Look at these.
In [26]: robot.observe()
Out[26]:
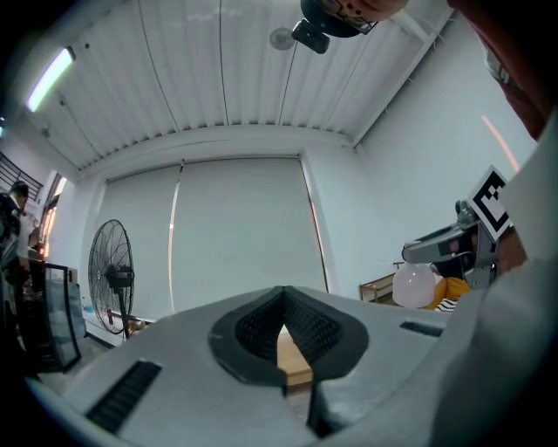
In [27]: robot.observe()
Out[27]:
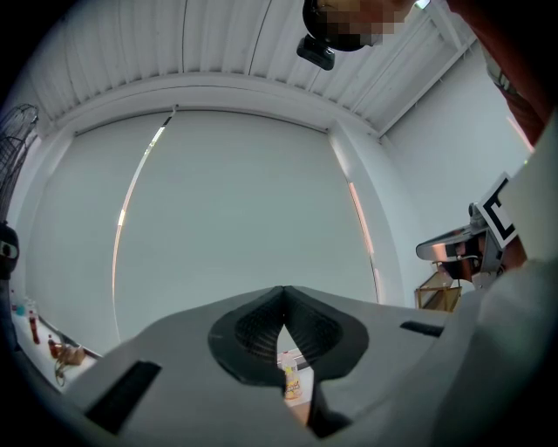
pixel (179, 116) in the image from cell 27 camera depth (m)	0.91
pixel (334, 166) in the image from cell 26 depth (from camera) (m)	1.81
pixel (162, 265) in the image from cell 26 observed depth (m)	1.20
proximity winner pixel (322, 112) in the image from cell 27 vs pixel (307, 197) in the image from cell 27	pixel (307, 197) in the image from cell 27
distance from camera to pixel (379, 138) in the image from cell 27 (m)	1.73
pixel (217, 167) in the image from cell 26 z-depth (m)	1.72
